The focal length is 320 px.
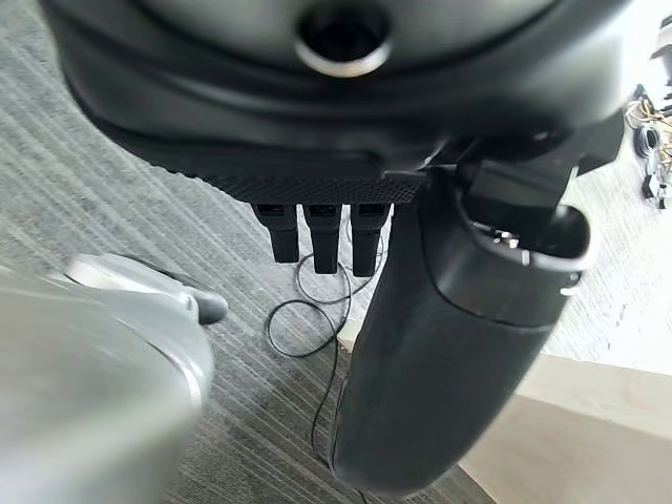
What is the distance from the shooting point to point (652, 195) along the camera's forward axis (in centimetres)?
142.0

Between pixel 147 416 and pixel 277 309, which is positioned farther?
pixel 277 309

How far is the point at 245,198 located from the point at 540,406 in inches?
13.96

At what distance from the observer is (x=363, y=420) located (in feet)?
0.293

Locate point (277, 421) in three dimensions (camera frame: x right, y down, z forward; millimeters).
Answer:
(-149, 319, 648)

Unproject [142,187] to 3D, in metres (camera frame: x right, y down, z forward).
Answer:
(-0.359, -0.133, 0.547)

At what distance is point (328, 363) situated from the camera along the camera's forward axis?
69.8cm

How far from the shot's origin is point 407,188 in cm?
7.5

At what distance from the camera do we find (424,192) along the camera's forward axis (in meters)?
0.070

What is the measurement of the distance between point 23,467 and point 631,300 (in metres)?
1.830

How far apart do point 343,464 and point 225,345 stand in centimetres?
56.3

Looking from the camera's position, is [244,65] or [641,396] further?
[641,396]

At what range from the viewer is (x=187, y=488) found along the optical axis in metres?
0.572

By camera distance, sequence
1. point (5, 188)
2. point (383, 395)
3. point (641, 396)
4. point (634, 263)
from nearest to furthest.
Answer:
point (383, 395) → point (641, 396) → point (5, 188) → point (634, 263)

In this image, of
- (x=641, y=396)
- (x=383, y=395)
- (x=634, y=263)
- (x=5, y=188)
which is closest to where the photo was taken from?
(x=383, y=395)

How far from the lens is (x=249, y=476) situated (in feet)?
2.041

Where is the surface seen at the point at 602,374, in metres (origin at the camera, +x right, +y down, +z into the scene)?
(0.270, 0.118, 0.341)

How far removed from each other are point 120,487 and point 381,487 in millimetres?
144

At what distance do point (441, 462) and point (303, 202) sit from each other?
0.082 meters

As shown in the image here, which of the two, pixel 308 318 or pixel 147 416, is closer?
pixel 147 416

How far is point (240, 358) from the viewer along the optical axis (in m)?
0.616

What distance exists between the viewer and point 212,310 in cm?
56.8

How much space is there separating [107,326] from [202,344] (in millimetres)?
105
